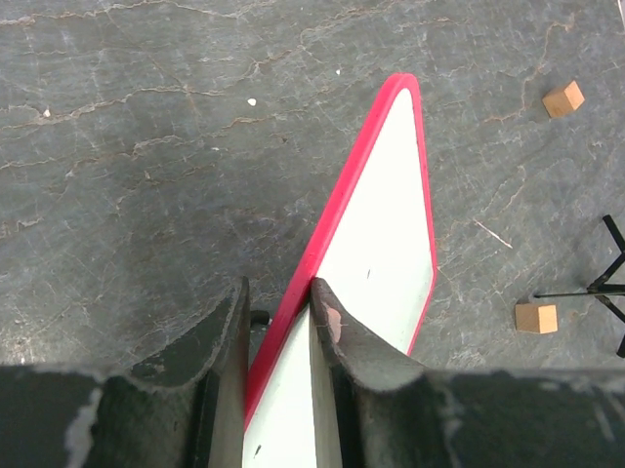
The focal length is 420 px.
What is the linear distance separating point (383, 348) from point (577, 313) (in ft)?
1.877

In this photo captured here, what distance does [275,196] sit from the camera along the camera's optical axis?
364 mm

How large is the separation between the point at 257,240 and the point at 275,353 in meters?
0.224

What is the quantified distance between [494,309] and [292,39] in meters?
0.356

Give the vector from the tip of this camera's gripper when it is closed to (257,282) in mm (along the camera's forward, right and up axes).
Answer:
(200, -34, -21)

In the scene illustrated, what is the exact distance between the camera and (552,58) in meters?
0.573

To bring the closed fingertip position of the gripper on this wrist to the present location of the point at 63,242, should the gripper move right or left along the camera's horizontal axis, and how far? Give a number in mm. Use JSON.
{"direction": "left", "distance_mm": 162}

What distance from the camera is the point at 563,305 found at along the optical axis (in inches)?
21.30

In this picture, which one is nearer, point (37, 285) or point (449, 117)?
point (37, 285)

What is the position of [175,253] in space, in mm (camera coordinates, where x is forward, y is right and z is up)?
(319, -106, -15)

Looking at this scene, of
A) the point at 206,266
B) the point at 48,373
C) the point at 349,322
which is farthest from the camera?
the point at 206,266

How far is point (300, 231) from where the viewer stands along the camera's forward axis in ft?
1.224

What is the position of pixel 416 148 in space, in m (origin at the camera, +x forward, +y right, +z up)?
(0.218, 0.052, 0.043)

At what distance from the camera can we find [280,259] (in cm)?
36.2

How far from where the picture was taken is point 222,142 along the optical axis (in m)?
0.344

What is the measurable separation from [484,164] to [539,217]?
108mm

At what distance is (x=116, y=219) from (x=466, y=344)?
367mm

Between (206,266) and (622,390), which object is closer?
(622,390)

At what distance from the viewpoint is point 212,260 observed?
33.3 cm

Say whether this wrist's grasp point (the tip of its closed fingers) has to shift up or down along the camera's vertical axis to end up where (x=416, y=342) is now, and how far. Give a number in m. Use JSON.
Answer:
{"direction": "down", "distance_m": 0.089}

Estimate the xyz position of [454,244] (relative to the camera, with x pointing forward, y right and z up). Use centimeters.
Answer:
(46.0, 15.0, -1.1)

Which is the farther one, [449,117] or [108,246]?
[449,117]

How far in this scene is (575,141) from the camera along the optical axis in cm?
58.2

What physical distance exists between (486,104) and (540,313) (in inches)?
9.58

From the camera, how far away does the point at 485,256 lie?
0.482m

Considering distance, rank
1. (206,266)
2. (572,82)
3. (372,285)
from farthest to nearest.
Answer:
(572,82)
(206,266)
(372,285)

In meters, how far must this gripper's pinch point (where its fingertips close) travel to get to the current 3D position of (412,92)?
0.102
